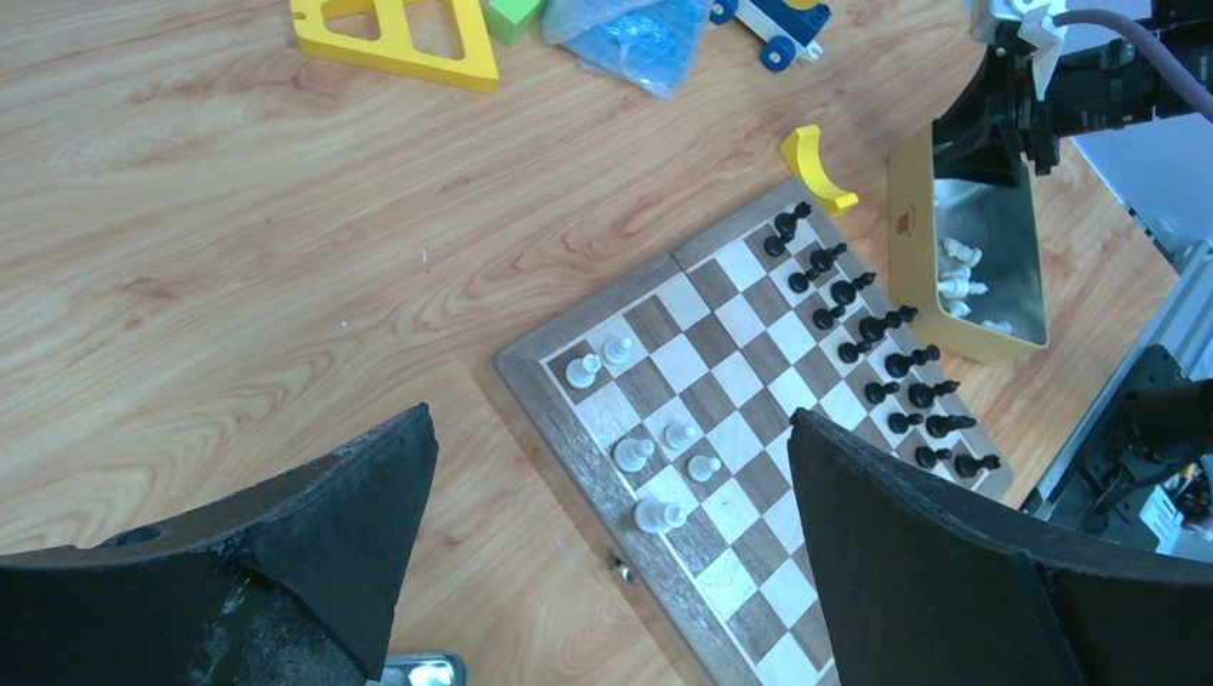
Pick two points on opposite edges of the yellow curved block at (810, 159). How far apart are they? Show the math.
Actual size ≈ 7.8 cm
Endpoints: (794, 130), (841, 213)
Size in the image = √((841 − 794)² + (213 − 130)²) = 95 px
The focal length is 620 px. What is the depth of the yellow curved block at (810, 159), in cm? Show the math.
Depth = focal length × actual size ÷ size in the image = 620 × 7.8 ÷ 95 = 50.9 cm
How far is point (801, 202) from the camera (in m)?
0.440
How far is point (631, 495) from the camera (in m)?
0.362
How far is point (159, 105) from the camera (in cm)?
35.9
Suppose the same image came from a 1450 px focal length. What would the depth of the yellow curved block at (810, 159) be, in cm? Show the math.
Depth = focal length × actual size ÷ size in the image = 1450 × 7.8 ÷ 95 = 119.1 cm
